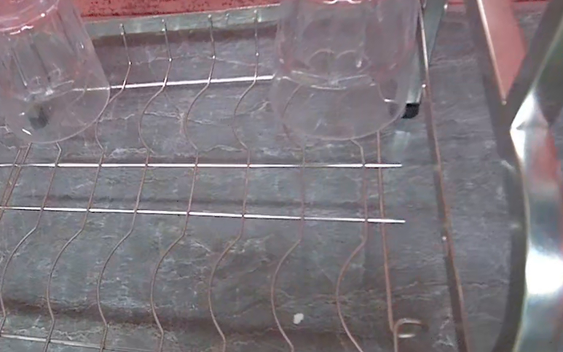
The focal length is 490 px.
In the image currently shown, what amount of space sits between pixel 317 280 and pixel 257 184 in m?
0.09

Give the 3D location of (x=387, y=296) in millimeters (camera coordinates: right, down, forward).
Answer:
(60, 71, 330)

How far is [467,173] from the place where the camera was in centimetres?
38.7

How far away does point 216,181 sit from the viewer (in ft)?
1.25

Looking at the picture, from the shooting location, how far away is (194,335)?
0.31 metres

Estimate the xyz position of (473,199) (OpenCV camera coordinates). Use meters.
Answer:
(0.117, 0.017, 0.375)

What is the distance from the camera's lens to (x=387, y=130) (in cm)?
41.1

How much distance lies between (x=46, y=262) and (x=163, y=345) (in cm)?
11.3

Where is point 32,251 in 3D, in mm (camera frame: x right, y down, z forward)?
(-190, 54, 341)

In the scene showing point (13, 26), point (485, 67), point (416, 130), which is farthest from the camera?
point (416, 130)

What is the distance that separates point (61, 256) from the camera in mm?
339

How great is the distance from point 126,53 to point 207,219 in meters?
0.21

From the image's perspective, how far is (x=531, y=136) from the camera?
0.647 feet

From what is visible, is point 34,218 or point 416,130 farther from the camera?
point 416,130

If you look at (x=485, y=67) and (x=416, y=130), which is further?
(x=416, y=130)

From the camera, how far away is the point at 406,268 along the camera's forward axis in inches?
13.49

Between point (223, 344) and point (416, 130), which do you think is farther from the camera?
point (416, 130)

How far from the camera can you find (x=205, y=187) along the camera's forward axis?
0.38 meters

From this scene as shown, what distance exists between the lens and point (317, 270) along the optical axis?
0.34 metres

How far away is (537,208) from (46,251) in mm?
300

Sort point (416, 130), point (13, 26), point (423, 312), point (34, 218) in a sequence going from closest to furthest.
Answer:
point (13, 26), point (423, 312), point (34, 218), point (416, 130)

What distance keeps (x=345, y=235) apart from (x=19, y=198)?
257 mm

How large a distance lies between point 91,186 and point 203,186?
0.09 meters
